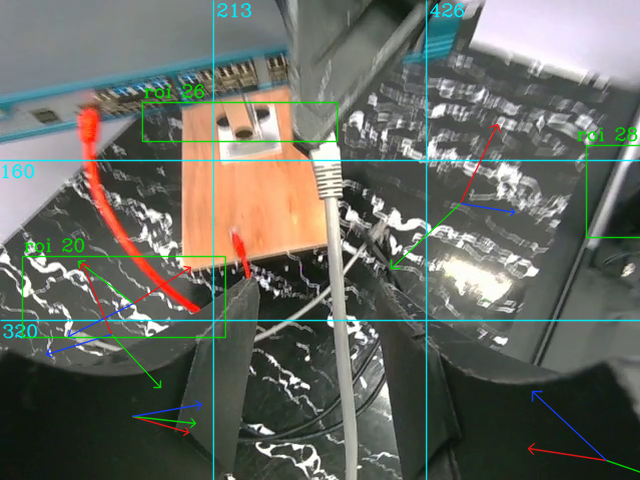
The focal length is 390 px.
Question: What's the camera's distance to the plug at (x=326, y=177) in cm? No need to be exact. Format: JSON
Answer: {"value_cm": 17}

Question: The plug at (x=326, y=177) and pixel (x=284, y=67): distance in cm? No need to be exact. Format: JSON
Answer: {"value_cm": 18}

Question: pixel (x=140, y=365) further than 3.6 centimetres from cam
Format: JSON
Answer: {"value": true}

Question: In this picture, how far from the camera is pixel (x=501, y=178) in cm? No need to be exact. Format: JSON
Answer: {"value_cm": 58}

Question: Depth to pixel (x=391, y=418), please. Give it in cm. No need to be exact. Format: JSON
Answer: {"value_cm": 45}

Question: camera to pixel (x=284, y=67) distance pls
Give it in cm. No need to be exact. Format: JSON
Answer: {"value_cm": 31}

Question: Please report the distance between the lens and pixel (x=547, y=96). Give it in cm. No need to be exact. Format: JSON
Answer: {"value_cm": 64}

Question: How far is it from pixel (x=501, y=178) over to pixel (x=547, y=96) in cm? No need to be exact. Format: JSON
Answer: {"value_cm": 19}

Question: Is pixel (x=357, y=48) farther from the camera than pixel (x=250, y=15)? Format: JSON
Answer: {"value": false}

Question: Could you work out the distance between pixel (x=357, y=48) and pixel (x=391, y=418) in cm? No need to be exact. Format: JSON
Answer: {"value_cm": 40}

